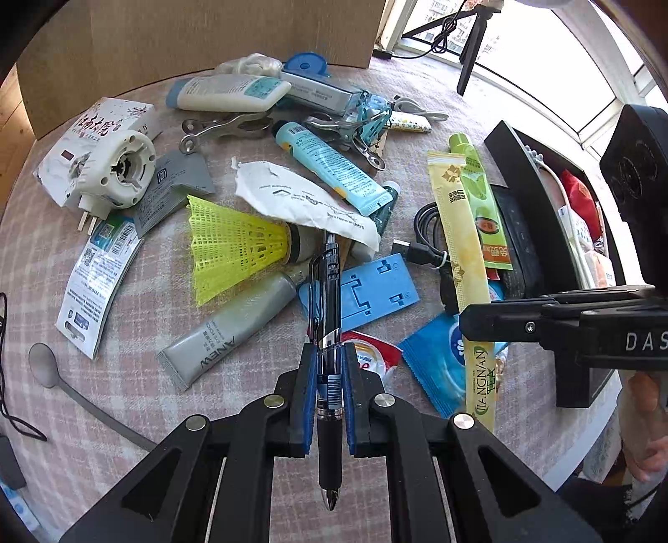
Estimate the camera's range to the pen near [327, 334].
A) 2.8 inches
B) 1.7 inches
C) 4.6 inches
C) 4.6 inches
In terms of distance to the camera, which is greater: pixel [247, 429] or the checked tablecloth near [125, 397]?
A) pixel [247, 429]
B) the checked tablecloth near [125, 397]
B) the checked tablecloth near [125, 397]
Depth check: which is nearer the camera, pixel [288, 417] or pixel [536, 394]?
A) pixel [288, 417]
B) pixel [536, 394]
A) pixel [288, 417]
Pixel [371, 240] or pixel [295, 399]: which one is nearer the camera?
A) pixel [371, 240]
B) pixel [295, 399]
B) pixel [295, 399]
